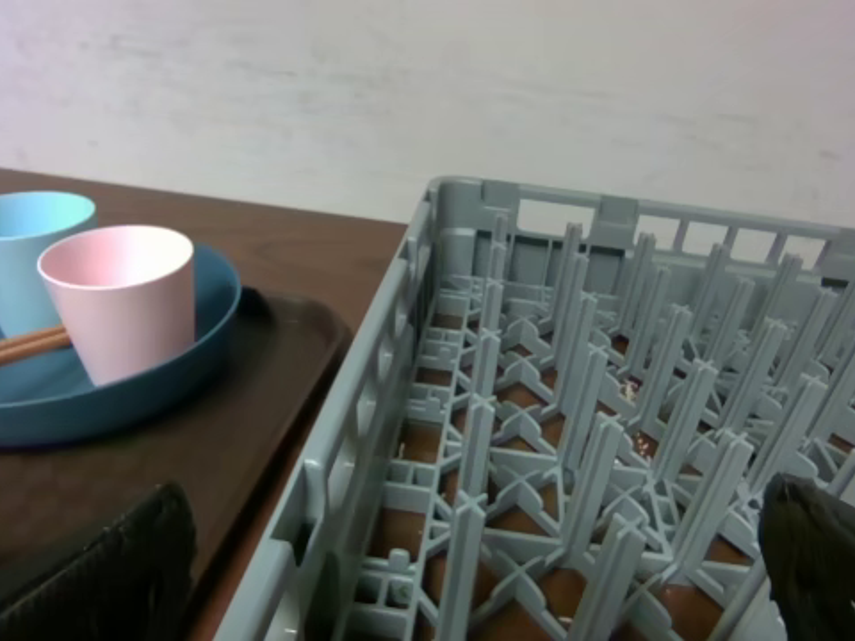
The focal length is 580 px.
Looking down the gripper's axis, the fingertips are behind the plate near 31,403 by 15.2 cm.
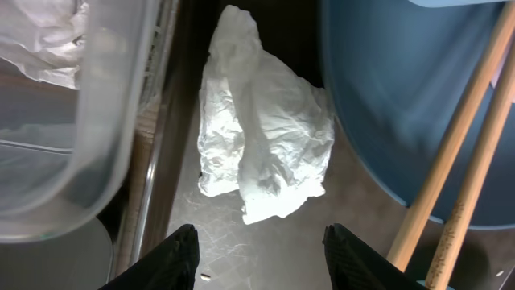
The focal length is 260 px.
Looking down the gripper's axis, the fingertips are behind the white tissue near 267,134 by 3.8 cm.
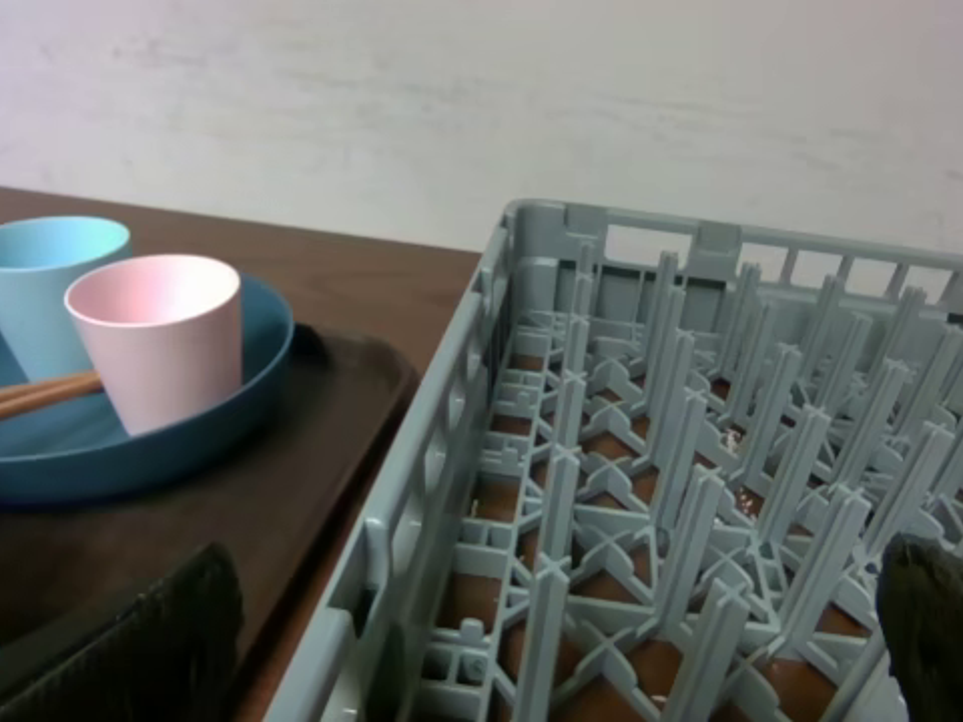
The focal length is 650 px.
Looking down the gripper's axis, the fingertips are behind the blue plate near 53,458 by 15.3 cm.
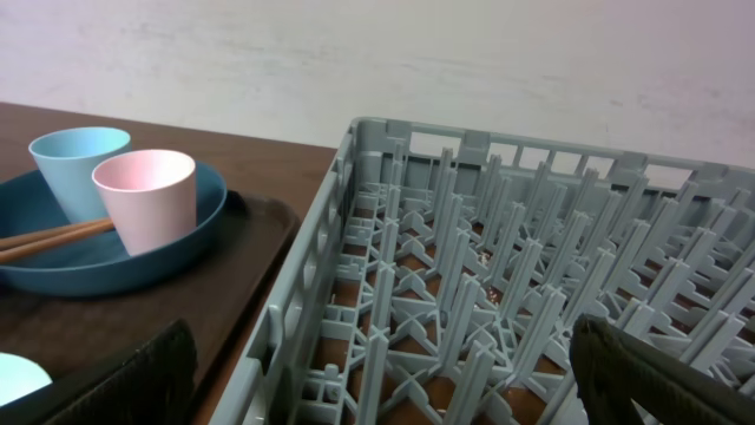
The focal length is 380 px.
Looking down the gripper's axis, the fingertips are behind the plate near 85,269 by 15.3 cm.
